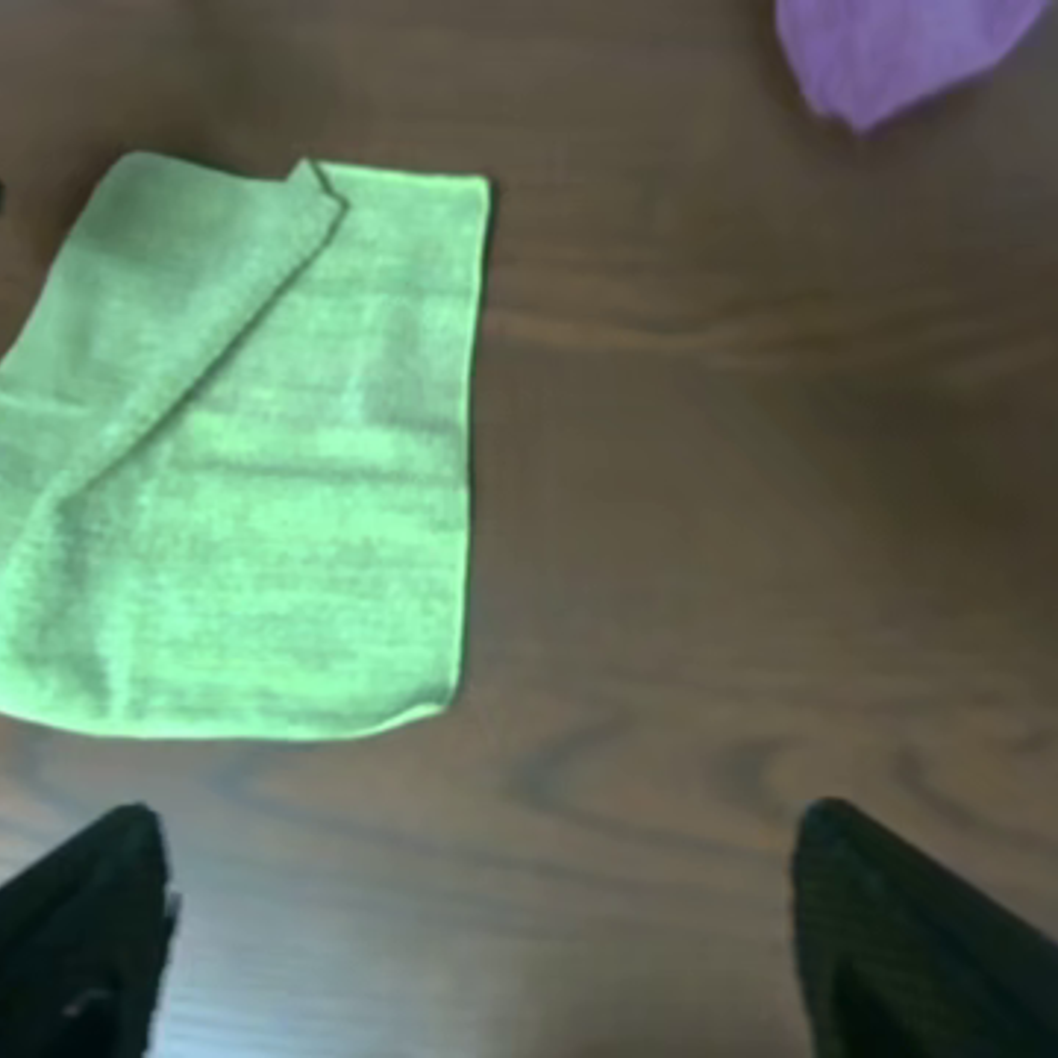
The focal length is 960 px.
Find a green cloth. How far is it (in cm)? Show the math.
Pixel: (166, 568)
Edge pixels: (148, 735), (185, 166)
Size in pixels = sqrt((185 - 148)^2 + (735 - 166)^2) = 570 px
Actual size: about 29.7 cm
Distance from the camera = focal length * actual size / size in pixels = 960 * 29.7 / 570 = 50.0 cm
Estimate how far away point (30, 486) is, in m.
0.468
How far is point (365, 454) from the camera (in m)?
0.464
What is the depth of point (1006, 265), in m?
0.487
